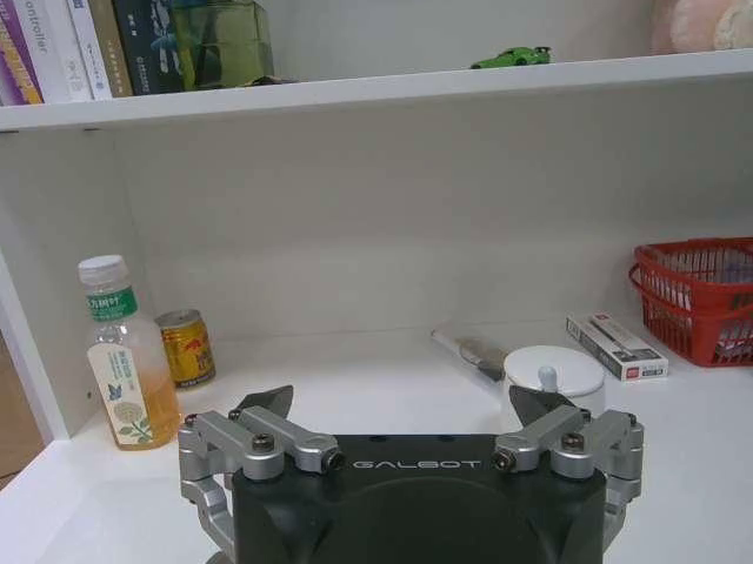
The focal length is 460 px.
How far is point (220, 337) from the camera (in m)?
0.741
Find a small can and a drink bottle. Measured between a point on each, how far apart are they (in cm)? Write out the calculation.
Small can: at (186, 348), depth: about 57.9 cm
Drink bottle: at (125, 353), depth: about 45.0 cm
Difference across the image: about 1.4 cm
Depth difference = 57.9 - 45.0 = 12.9 cm
Total distance = sqrt(difference across the image^2 + depth difference^2) = sqrt(1.4^2 + 12.9^2) = 13.0 cm
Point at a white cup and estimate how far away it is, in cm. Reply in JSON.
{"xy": [551, 377], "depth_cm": 36.1}
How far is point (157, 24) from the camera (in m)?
0.442
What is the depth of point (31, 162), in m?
0.486
